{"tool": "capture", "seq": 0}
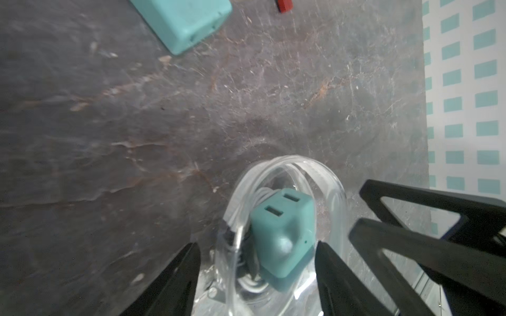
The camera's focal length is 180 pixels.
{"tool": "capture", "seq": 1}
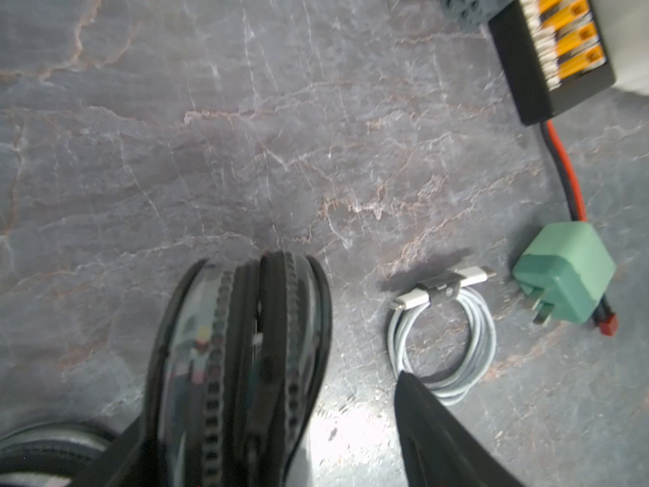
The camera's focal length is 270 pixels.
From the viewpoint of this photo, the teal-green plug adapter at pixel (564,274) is 16 cm away.
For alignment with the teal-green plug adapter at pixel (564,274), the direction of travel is right.
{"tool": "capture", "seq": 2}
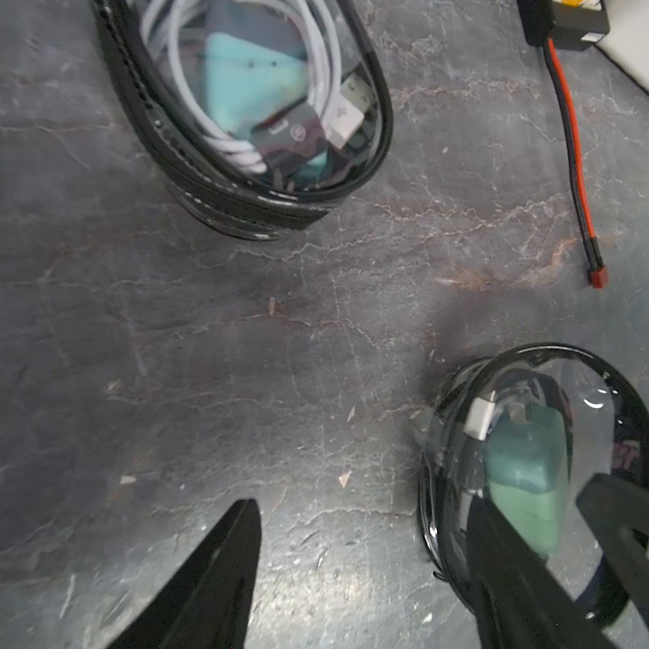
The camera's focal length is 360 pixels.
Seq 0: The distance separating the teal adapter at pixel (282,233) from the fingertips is 2 cm.
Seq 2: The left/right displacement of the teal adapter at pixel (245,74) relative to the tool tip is 4 cm left.
